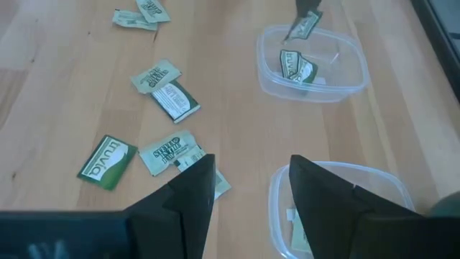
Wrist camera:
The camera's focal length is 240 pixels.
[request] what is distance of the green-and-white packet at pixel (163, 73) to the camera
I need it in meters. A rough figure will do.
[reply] 0.31 m
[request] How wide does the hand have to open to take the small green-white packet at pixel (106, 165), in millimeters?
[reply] 40 mm
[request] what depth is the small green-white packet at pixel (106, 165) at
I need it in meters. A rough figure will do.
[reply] 0.25 m
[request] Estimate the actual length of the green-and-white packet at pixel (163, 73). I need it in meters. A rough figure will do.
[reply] 0.06 m
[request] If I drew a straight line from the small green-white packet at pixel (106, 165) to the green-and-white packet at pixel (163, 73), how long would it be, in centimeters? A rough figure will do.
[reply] 13 cm
